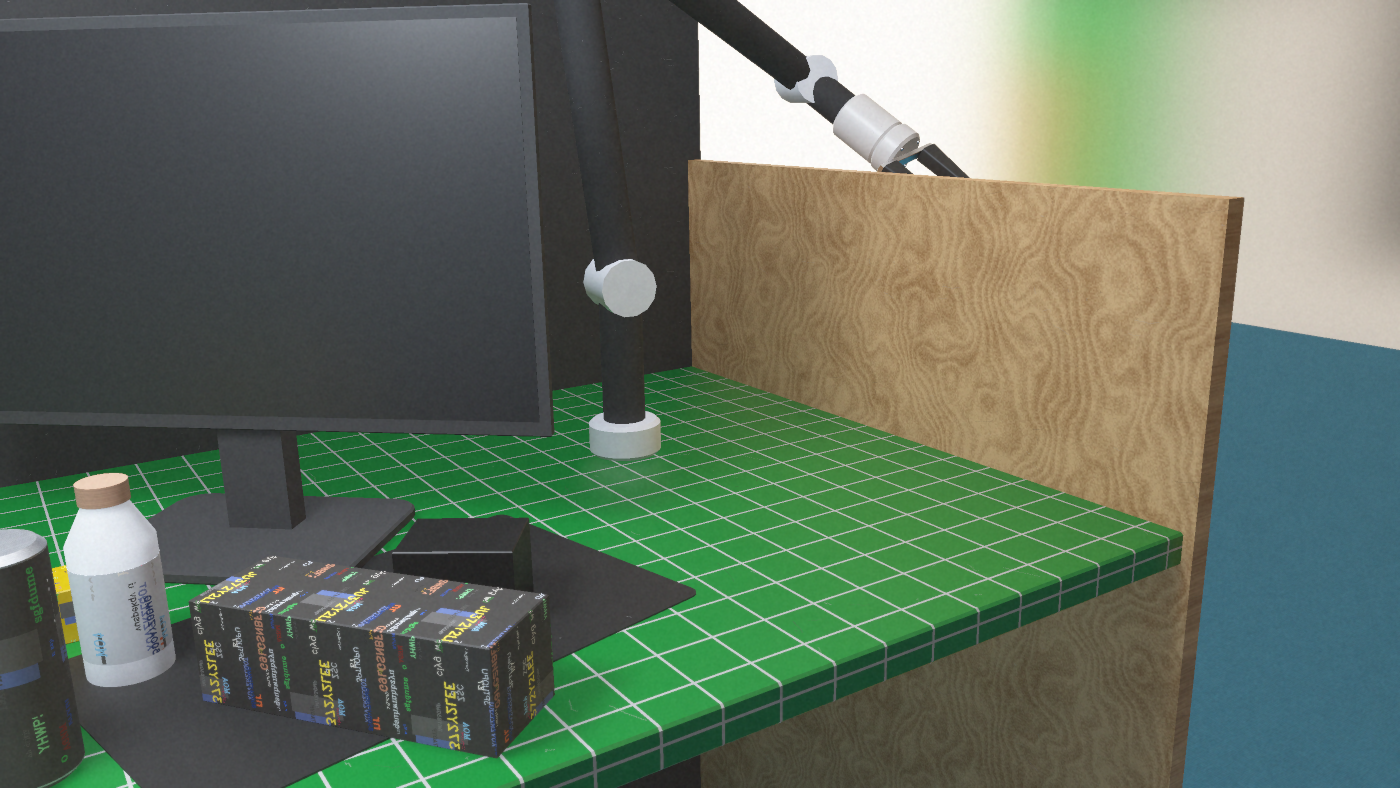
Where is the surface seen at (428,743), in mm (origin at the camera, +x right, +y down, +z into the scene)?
(-153, 196, 634)

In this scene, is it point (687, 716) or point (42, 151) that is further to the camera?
point (42, 151)

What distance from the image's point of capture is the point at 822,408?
1283mm

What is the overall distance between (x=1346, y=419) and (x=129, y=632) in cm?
372.8

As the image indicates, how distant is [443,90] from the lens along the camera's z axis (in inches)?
31.81

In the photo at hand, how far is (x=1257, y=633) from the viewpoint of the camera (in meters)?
2.195

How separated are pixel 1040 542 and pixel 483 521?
17.28 inches

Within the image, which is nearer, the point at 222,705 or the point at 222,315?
the point at 222,705

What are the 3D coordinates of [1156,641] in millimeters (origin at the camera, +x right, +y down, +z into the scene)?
(386, 209, 955)

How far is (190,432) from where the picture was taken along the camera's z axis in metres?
1.164

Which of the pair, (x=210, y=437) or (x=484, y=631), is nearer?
(x=484, y=631)

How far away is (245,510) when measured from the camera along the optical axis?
0.931m

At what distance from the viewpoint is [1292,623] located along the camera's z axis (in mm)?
2233

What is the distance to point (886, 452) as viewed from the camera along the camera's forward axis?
1.132 metres

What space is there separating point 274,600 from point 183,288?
32.9 centimetres

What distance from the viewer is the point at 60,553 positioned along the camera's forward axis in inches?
36.16

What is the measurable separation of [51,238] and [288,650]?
443 mm
